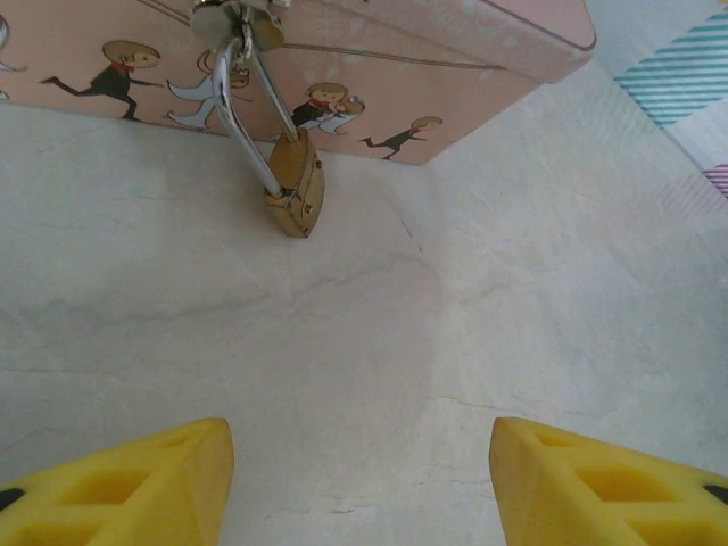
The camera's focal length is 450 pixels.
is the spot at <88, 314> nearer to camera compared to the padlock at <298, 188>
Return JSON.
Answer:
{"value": true}
